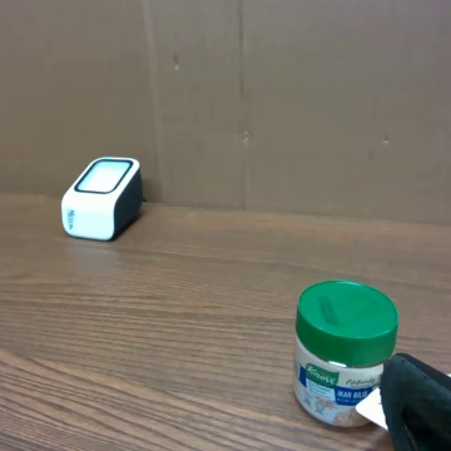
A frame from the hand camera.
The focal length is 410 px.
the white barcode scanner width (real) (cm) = 11.9
